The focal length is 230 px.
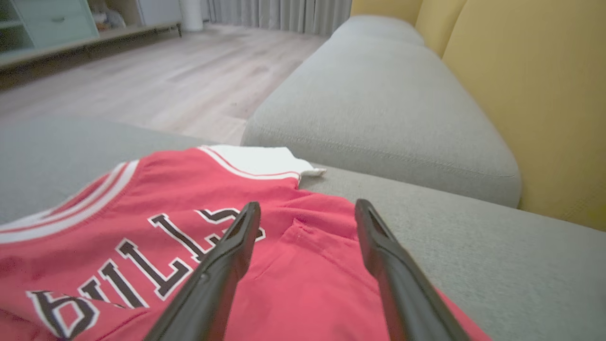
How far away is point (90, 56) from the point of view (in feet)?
6.035

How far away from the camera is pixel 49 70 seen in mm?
1578

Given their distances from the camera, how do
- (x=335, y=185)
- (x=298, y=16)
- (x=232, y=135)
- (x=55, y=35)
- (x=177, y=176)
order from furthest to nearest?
1. (x=298, y=16)
2. (x=55, y=35)
3. (x=232, y=135)
4. (x=335, y=185)
5. (x=177, y=176)

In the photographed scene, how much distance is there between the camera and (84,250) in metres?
0.170

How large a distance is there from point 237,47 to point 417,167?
2.478 meters

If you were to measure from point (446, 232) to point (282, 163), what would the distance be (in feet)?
0.661

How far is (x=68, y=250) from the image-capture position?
0.167m

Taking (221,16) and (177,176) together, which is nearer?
(177,176)

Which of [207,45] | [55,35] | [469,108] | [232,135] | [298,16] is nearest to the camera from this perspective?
[469,108]

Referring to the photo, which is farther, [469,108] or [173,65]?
[173,65]

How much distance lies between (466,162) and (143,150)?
509 millimetres

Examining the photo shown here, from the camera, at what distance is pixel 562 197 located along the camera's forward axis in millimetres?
371

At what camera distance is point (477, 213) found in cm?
26.2

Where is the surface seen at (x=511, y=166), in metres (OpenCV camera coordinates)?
(0.384, -0.043, 0.419)

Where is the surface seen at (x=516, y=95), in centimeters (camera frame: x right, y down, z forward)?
(49.6, -22.1, 52.2)

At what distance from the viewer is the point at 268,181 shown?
25.0 centimetres

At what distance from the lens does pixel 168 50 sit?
2063 millimetres

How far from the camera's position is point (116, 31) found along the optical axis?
1.859 metres

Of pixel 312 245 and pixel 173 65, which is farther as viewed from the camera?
pixel 173 65

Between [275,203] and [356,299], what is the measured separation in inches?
4.34

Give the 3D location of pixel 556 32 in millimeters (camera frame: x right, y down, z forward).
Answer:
(517, -322, 439)

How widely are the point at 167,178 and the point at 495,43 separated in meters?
0.944

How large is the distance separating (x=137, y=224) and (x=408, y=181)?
0.403 meters
